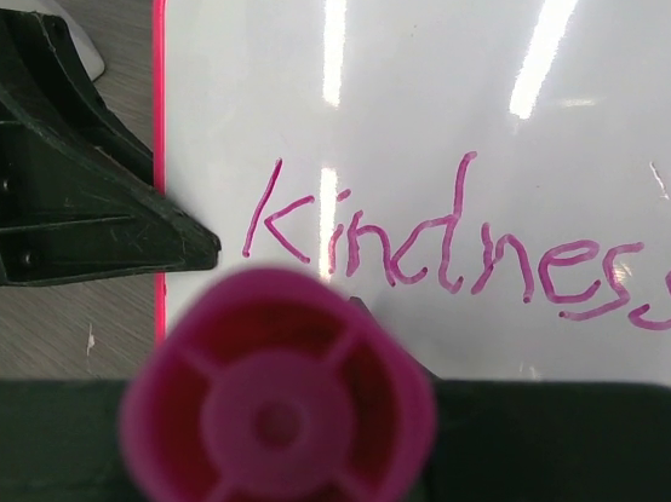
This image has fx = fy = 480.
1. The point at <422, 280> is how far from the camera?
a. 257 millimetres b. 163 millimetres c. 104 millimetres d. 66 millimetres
b
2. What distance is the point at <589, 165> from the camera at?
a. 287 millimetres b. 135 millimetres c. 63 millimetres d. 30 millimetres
b
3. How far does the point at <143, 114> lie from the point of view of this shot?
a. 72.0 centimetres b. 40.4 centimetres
b
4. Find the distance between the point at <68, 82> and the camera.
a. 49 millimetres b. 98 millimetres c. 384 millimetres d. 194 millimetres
d
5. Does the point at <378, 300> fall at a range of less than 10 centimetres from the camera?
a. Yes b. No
b
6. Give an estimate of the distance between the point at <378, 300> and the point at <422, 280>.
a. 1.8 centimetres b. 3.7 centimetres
a
